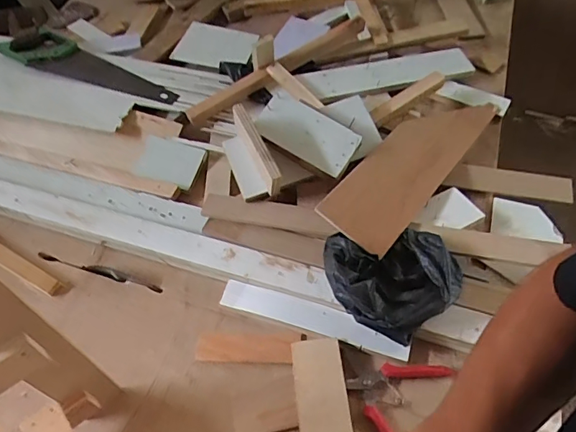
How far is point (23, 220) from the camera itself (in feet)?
2.83

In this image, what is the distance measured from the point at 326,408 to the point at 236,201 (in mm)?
376

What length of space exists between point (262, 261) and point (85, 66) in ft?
2.10

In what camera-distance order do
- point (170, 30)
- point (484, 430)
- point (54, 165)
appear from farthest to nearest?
point (170, 30), point (54, 165), point (484, 430)

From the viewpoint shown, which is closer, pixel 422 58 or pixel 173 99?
pixel 173 99

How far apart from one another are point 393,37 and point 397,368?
80.6 cm

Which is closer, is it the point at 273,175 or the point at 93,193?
the point at 273,175

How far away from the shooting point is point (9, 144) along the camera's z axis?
0.98 metres

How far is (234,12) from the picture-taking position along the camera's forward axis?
1.28 m

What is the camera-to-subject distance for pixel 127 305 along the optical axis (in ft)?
2.54

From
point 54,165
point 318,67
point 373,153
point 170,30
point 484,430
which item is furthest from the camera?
point 170,30

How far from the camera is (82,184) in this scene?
0.91m

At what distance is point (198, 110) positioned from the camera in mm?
997

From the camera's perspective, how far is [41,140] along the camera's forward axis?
38.25 inches

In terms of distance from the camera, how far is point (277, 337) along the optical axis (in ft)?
2.39

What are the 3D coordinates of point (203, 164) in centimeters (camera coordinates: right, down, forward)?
(-16.6, -10.1, 92.4)

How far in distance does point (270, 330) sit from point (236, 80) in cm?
57.6

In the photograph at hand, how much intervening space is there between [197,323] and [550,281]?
1.728ft

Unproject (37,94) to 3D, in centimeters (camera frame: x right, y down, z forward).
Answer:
(-54.8, -26.6, 102.7)

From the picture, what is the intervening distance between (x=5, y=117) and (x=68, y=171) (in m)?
0.23

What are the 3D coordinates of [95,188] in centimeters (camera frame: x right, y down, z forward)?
(-36.9, -5.3, 90.2)

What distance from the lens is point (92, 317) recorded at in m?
0.76

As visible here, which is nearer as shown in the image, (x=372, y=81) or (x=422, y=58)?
(x=372, y=81)
